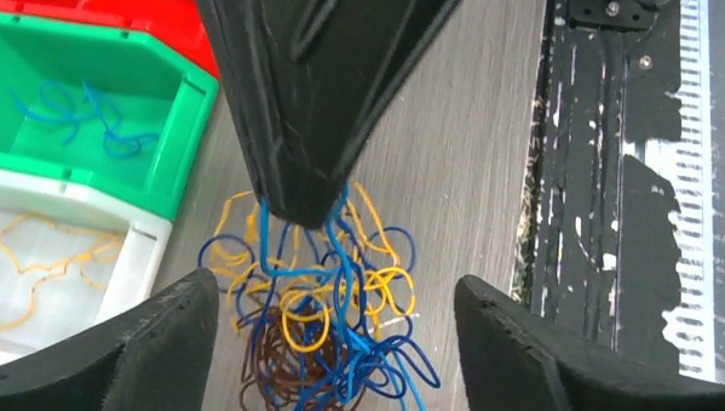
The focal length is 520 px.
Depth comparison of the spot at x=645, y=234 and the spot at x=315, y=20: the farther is the spot at x=645, y=234.
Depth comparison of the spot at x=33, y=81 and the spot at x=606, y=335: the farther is the spot at x=33, y=81.
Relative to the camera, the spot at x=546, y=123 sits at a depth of forty-three centimetres.
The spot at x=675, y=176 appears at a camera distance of forty-one centimetres.
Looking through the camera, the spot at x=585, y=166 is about forty-two centimetres away.
